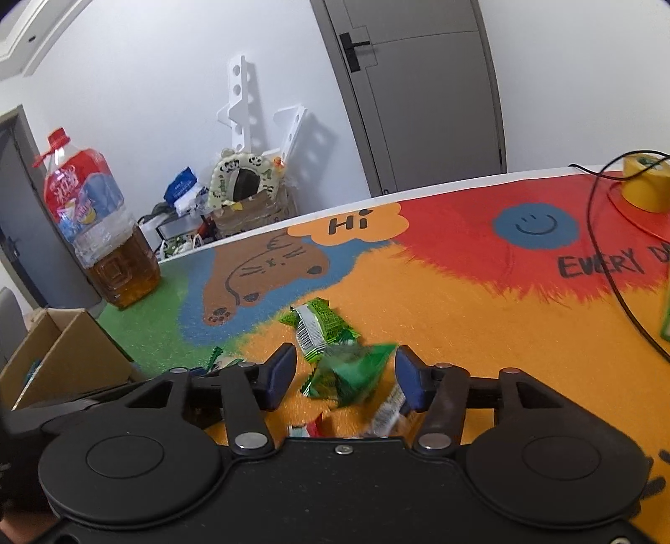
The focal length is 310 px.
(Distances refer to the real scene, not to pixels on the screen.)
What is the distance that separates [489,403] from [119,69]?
241.5 centimetres

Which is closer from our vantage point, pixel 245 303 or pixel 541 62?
pixel 245 303

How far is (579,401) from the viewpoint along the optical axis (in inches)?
5.38

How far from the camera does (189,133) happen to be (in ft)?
5.398

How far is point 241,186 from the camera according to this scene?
1537mm

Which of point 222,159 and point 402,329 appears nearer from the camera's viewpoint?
point 402,329

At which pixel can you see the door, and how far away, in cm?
[423, 88], 144.3 cm

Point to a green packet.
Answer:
[349, 374]

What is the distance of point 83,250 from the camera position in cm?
33.7

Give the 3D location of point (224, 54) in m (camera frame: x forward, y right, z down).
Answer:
(1.341, -0.673, -1.251)

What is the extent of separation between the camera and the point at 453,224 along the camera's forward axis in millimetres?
319

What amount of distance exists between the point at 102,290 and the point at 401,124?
5.388ft

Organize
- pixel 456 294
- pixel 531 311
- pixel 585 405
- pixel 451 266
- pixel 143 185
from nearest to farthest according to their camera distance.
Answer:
pixel 585 405
pixel 531 311
pixel 456 294
pixel 451 266
pixel 143 185

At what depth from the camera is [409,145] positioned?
1657 millimetres

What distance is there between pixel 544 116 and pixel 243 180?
148.0 cm

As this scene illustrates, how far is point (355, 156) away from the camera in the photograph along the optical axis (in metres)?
1.729

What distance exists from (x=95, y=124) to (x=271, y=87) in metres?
1.415

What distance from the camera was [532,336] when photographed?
185mm

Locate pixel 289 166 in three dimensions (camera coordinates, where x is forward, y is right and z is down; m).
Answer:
(1.781, -0.325, -0.659)
